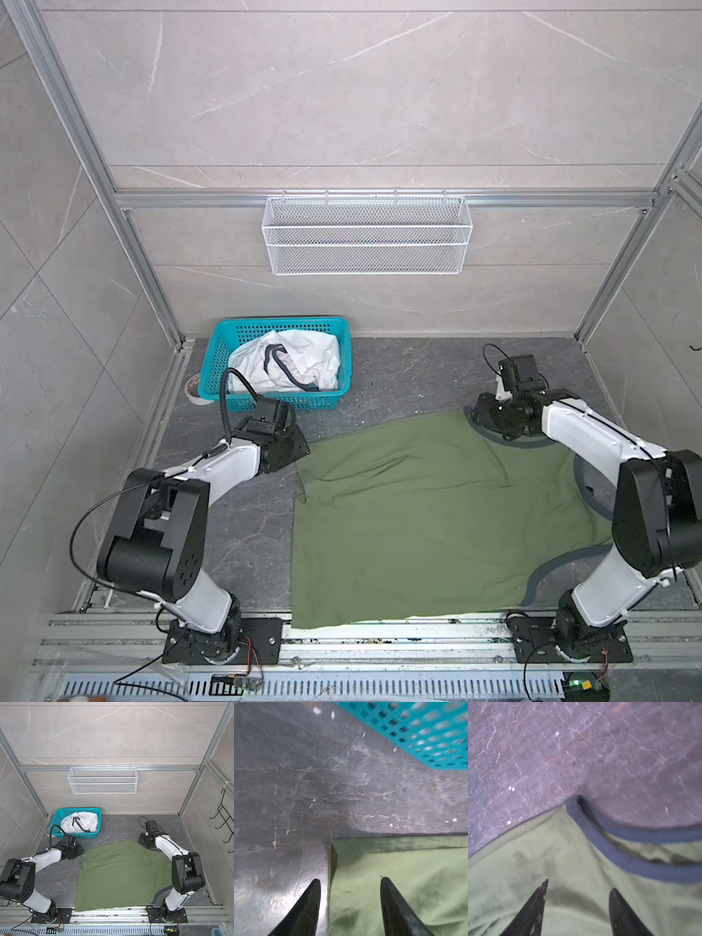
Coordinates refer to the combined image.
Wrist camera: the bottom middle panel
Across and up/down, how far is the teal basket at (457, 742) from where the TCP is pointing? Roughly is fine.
9 cm right, 9 cm up

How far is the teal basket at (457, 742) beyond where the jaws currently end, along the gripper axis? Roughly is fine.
6 cm

